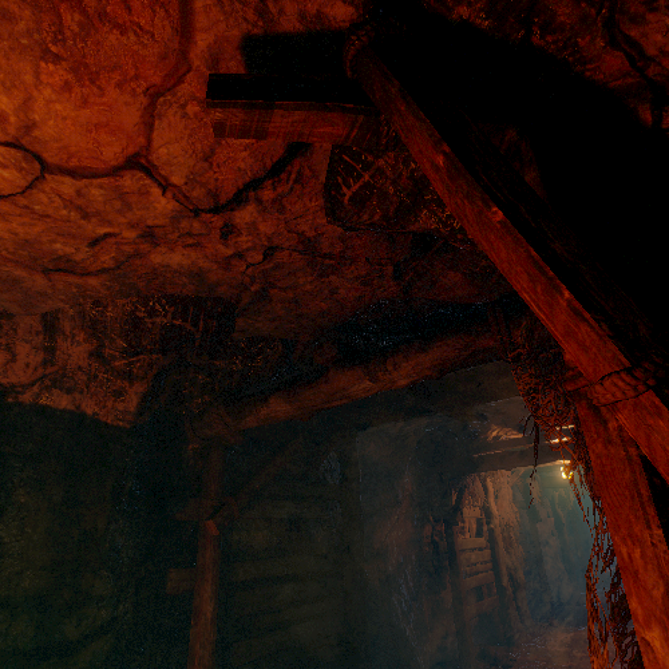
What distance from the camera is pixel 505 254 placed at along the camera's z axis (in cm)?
133

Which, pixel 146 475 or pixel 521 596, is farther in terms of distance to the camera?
pixel 521 596

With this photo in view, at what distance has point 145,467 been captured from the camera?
4715 mm

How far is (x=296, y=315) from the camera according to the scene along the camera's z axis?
164 inches

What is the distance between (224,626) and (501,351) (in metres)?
4.82

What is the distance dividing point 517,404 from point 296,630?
4855mm

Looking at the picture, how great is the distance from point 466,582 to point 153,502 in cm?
761

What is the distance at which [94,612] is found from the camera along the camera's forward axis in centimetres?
403

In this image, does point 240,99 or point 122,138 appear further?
point 122,138

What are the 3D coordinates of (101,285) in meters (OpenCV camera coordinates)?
(-1.89, -0.39, 3.63)

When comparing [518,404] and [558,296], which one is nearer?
[558,296]

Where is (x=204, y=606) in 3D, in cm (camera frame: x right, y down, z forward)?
(-133, 281, 442)

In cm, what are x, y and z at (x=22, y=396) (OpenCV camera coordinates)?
(-283, 58, 408)

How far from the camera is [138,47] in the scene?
1.90 meters

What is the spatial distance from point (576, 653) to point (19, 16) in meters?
12.6

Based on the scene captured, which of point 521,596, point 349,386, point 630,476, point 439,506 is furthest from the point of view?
point 521,596

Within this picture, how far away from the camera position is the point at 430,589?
8.99 metres

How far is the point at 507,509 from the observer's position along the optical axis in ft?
38.4

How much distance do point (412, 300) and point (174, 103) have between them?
233 cm

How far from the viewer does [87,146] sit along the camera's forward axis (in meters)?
2.27

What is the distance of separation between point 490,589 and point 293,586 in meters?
7.81

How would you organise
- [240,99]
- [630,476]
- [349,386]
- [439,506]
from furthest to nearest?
1. [439,506]
2. [349,386]
3. [240,99]
4. [630,476]

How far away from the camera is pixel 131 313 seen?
3931mm
